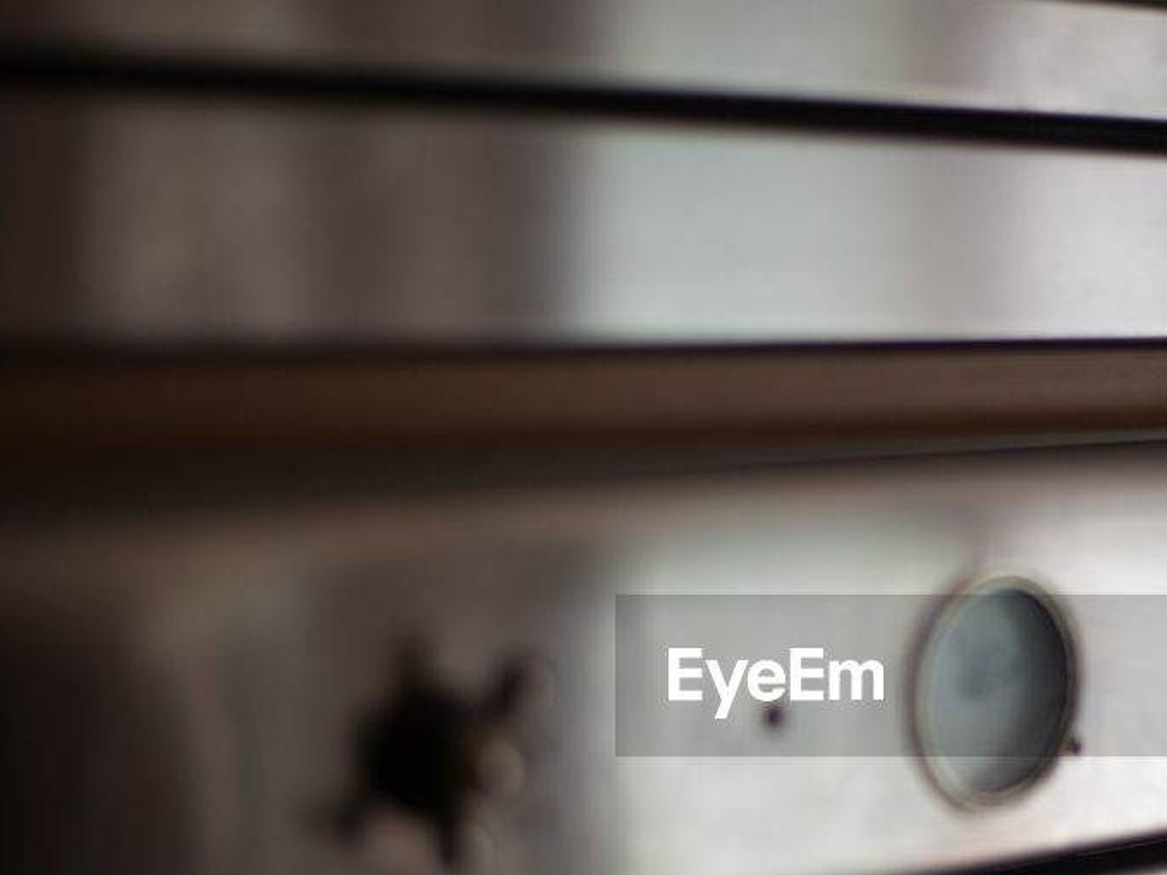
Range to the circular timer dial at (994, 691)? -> approx. 77.3 centimetres
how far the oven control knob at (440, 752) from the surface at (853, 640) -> approx. 13.7 centimetres
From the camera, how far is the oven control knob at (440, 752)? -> approx. 65.9 centimetres
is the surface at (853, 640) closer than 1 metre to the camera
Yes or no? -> yes
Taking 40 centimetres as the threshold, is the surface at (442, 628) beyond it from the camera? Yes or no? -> yes
